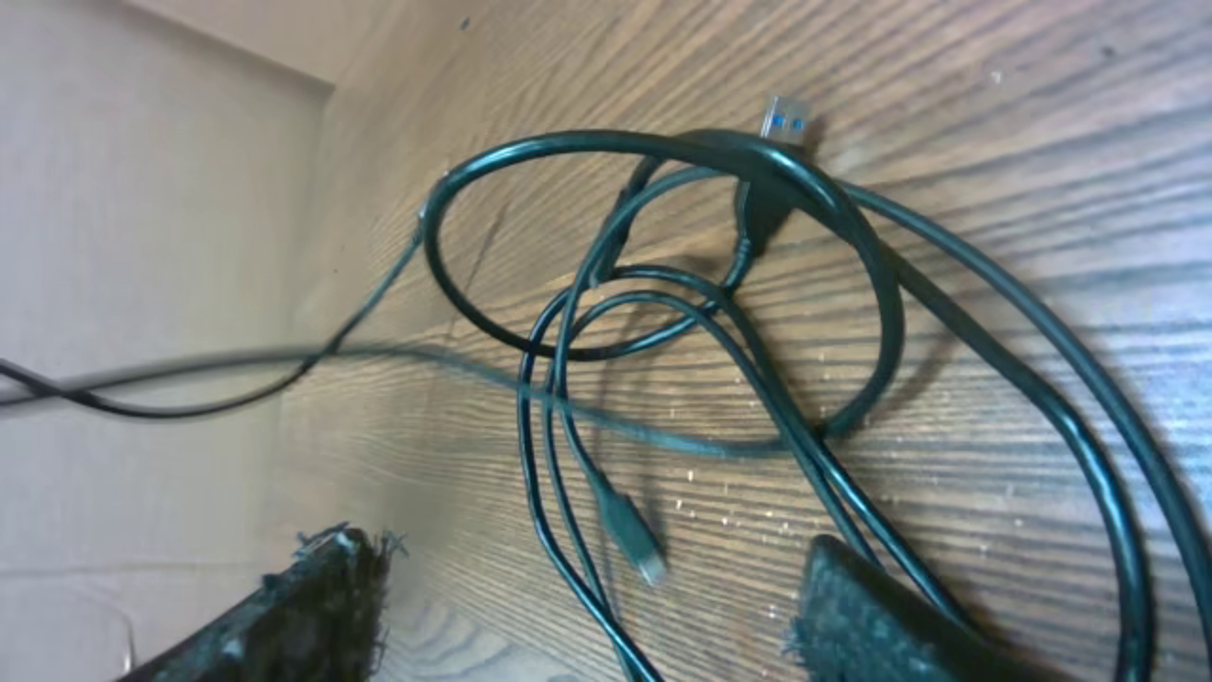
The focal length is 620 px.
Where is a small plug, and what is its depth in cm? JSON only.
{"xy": [625, 523], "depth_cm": 22.0}
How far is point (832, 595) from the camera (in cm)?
8.3
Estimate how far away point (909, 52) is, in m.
0.164
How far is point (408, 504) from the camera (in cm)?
39.1
